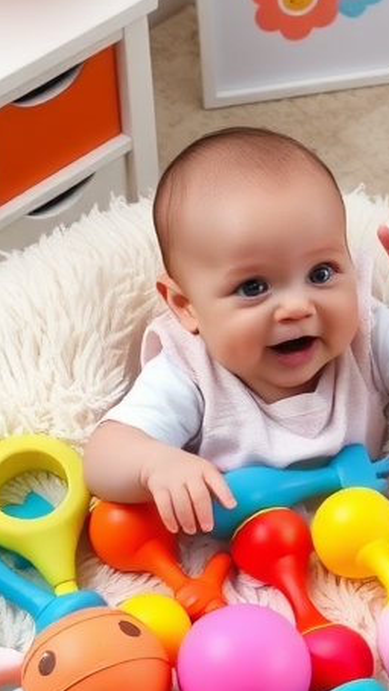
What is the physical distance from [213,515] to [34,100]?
54cm

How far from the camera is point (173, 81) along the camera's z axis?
198 cm

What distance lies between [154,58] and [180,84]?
0.07 meters

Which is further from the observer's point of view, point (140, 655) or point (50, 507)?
point (50, 507)

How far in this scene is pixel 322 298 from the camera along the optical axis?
1103mm

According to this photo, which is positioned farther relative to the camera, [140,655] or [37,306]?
[37,306]

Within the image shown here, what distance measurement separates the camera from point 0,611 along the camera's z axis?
3.71 feet

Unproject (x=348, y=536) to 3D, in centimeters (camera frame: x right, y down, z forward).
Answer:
(12, 15, 107)

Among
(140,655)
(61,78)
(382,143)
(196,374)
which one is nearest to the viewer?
(140,655)

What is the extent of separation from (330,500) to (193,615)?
0.14m

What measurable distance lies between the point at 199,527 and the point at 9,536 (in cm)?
16

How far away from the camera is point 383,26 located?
1916 mm

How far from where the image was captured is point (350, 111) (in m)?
1.92

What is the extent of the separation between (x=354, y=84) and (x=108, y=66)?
0.52 m

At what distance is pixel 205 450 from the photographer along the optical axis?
1.20m

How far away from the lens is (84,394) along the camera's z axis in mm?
1224

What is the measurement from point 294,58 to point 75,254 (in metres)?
0.72

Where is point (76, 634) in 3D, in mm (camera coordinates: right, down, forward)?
(-82, 200, 980)

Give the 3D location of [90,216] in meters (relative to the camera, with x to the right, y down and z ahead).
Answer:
(-0.10, -0.12, 1.38)

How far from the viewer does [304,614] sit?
3.55 ft

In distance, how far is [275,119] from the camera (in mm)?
1913

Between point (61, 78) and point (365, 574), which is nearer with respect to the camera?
point (365, 574)

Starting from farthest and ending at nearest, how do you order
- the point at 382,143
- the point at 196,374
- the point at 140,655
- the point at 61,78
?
the point at 382,143, the point at 61,78, the point at 196,374, the point at 140,655
